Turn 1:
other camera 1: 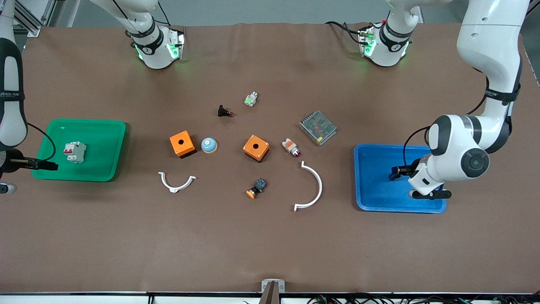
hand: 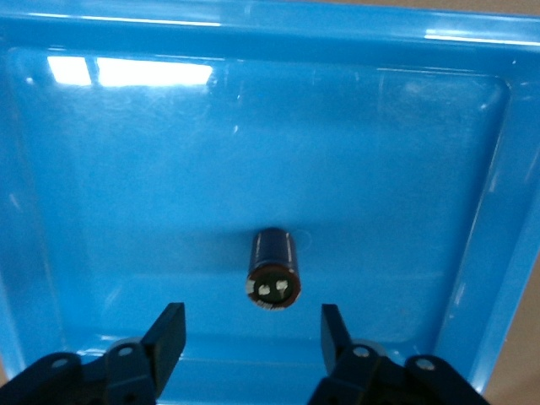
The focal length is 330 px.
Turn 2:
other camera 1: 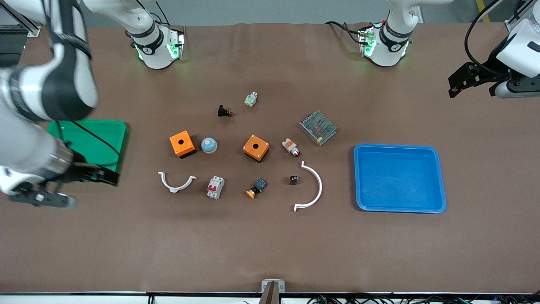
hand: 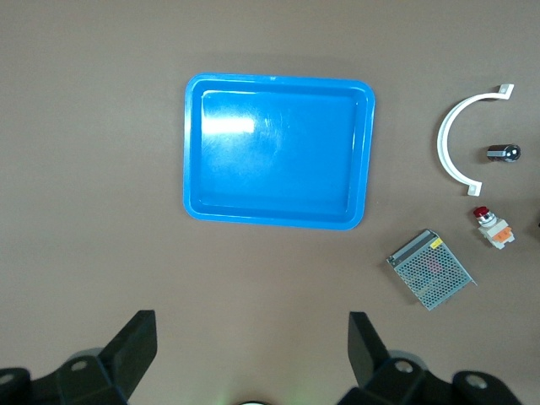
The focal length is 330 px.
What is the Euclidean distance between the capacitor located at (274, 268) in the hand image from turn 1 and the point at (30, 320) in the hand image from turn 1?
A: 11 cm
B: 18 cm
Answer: B
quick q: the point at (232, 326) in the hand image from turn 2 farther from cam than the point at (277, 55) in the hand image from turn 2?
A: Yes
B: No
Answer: A
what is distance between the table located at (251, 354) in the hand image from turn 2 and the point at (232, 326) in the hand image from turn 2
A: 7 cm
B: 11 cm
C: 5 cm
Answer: A
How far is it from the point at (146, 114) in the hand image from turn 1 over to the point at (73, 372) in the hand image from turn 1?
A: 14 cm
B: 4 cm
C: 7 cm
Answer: A
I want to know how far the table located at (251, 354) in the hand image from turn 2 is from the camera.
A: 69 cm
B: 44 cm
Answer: A
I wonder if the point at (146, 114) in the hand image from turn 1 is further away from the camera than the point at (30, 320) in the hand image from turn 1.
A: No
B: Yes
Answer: A
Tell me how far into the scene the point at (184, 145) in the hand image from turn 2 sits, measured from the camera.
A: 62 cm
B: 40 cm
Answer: A
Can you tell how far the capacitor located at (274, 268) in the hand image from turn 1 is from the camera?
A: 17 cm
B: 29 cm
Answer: A
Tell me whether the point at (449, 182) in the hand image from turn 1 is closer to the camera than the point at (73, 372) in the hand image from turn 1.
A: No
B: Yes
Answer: A
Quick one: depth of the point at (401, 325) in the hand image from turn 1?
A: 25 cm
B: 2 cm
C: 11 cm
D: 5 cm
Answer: A
